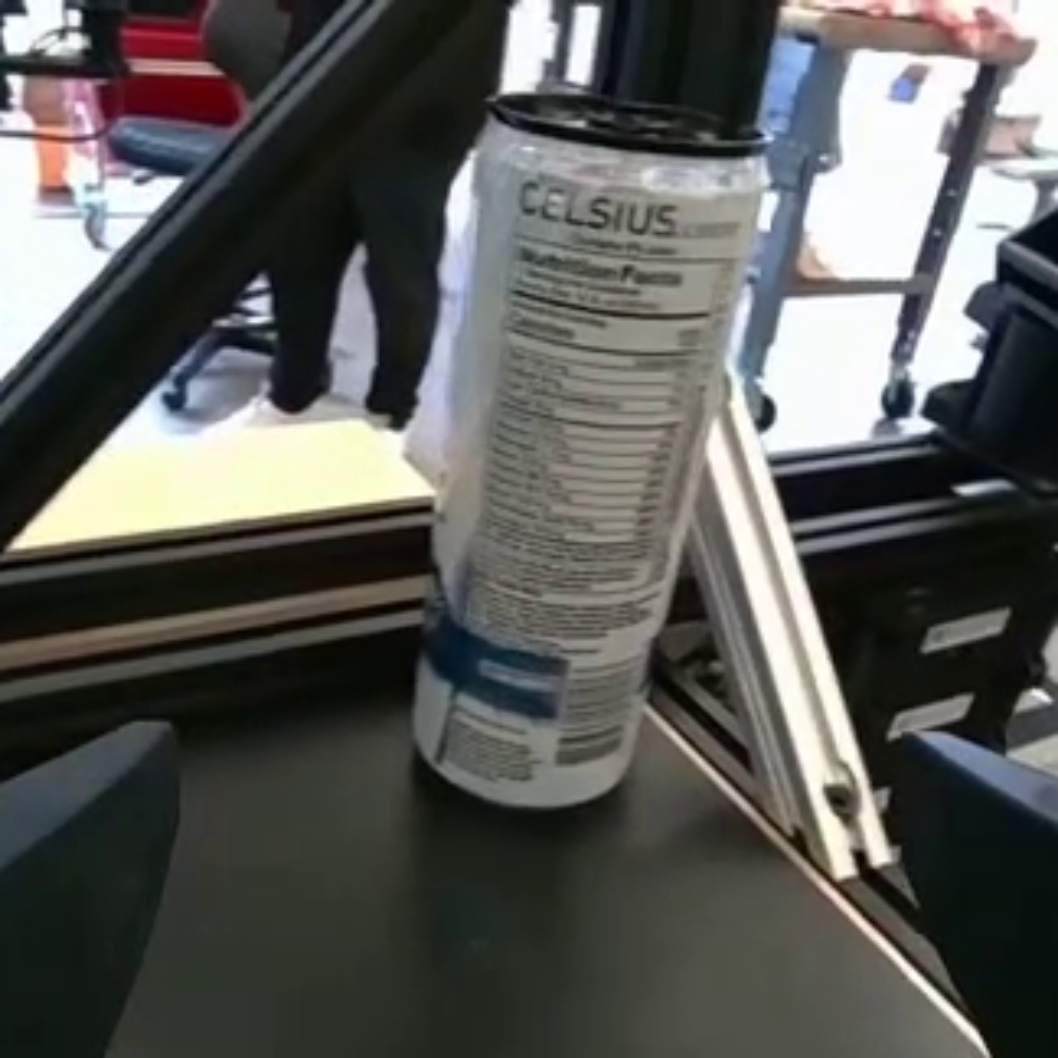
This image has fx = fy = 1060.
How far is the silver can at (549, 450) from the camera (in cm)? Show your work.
Real size ≈ 5.7 cm
Opposite edges: (446, 436), (702, 473)
Apparent size = √((702 − 446)² + (473 − 436)²) = 259 px
Depth = focal length × real size / apparent size = 1060 × 5.7 / 259 = 23.3 cm
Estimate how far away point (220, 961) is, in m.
0.220
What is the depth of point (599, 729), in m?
0.259
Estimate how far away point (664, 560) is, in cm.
23.9
